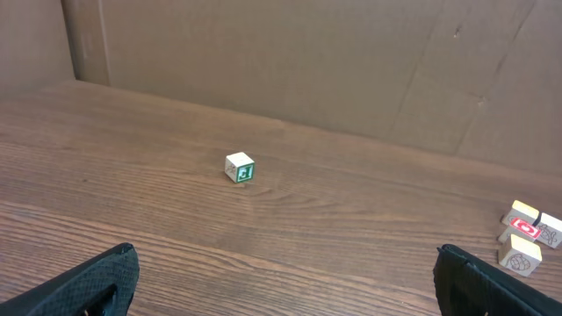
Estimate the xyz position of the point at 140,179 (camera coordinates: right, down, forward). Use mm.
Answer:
(-190, 28, 382)

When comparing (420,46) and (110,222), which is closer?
(110,222)

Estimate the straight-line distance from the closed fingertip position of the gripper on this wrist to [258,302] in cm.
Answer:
19.2

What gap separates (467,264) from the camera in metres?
0.075

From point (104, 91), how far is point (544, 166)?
3.128 feet

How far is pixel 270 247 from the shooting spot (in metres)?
0.317

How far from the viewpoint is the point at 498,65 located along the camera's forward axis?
0.516m

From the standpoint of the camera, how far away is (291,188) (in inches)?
16.32

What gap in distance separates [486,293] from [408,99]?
1.839ft

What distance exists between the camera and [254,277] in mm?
280

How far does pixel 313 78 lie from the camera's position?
0.573m

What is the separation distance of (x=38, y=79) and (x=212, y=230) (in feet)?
1.798

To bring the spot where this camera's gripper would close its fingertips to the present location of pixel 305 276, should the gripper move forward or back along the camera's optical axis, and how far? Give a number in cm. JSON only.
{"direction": "forward", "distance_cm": 19.4}

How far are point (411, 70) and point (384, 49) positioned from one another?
6.7 centimetres

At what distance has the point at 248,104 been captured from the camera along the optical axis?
619 millimetres

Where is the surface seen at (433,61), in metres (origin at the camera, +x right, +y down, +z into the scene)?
(0.282, -0.182, 0.527)

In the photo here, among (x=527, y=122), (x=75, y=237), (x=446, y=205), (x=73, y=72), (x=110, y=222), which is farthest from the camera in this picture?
(x=73, y=72)

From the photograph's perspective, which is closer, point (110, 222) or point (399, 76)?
point (110, 222)

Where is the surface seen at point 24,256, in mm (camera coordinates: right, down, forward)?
(-239, 91, 262)

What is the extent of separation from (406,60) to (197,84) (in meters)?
0.425

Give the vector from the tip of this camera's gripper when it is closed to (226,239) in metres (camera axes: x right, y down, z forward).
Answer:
(-0.061, 0.056, 0.221)

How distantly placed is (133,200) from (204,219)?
3.65 inches

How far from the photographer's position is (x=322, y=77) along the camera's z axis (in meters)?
0.570

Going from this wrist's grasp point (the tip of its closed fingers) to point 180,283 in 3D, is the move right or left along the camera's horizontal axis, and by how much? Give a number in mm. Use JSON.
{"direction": "left", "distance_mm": 93}

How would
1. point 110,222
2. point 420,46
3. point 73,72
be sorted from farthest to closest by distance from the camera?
point 73,72, point 420,46, point 110,222

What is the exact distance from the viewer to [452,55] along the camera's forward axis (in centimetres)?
51.8

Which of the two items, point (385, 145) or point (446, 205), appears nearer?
point (446, 205)
